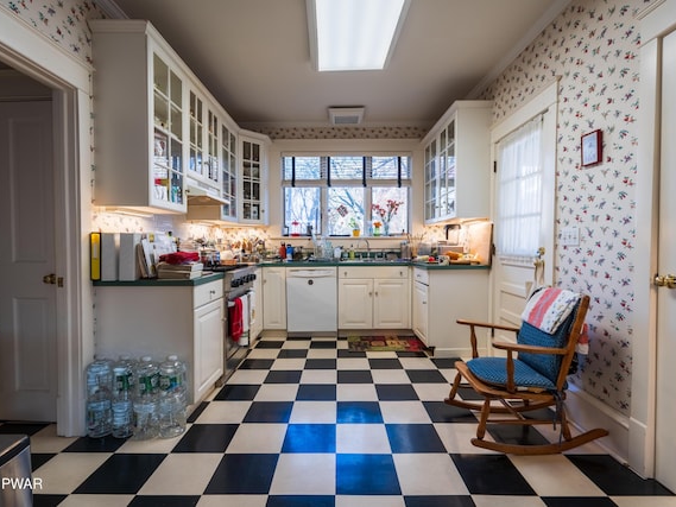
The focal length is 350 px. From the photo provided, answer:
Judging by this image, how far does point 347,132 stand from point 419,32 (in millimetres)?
2122

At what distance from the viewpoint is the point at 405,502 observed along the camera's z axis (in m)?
1.49

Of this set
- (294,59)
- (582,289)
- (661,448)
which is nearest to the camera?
(661,448)

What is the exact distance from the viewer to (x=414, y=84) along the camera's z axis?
3.50m

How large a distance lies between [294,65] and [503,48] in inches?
68.3

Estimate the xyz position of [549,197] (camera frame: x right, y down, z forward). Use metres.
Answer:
(1.46, -0.39, 2.46)

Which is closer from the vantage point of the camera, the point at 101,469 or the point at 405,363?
the point at 101,469

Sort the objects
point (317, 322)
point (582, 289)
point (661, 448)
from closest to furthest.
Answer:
point (661, 448), point (582, 289), point (317, 322)

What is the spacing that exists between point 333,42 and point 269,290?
8.36 ft

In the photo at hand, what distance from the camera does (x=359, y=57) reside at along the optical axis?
292 cm

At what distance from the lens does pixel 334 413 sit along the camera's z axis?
2.26 m

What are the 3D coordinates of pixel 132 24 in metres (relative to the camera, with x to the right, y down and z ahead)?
(-1.22, -1.36, 2.09)

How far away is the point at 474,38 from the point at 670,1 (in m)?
1.36

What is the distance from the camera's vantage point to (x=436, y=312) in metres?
3.41

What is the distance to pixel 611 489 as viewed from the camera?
160 cm

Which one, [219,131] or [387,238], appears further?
[387,238]

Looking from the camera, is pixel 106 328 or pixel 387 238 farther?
pixel 387 238

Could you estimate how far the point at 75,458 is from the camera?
1801mm

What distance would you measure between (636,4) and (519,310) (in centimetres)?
202

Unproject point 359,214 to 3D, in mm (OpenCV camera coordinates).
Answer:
(288, -532, 4793)

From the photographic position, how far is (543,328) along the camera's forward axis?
199cm

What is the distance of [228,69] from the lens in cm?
315

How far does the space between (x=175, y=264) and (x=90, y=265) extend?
18.2 inches
